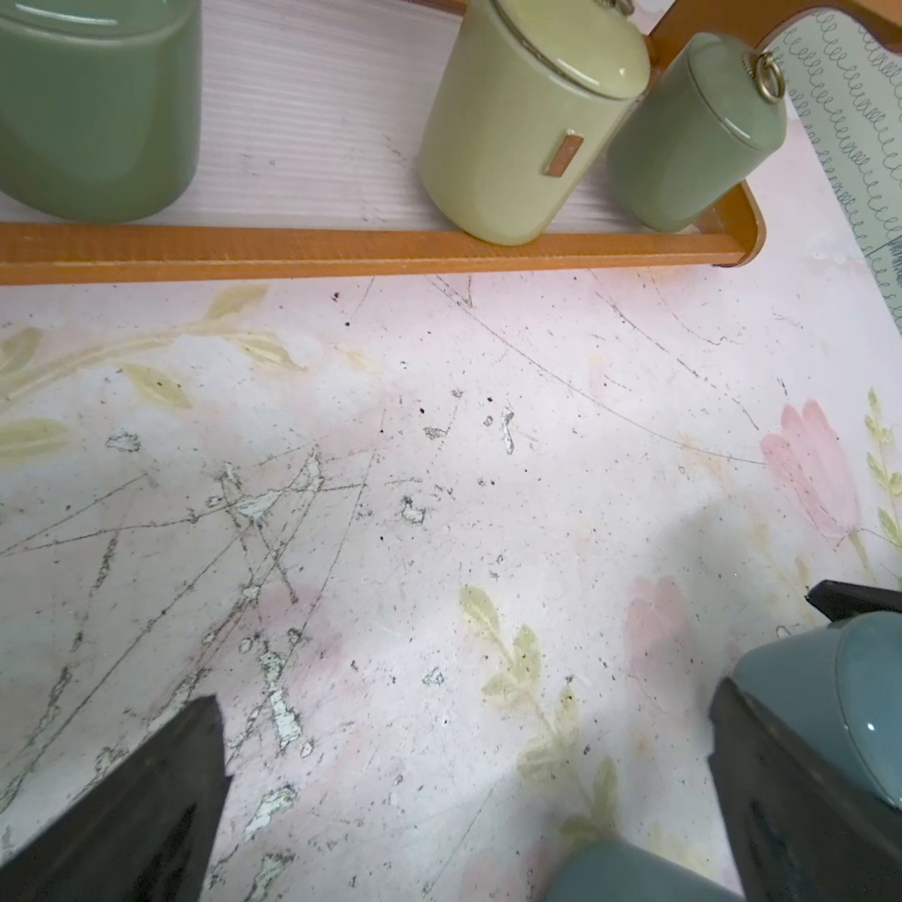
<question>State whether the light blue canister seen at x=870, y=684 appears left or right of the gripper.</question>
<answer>It's right for the light blue canister.</answer>
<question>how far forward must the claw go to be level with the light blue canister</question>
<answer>6.6 cm along the approach axis.</answer>
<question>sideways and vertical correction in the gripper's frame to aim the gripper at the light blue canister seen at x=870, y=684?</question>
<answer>You'd move 14.7 cm right and 7.2 cm down.</answer>
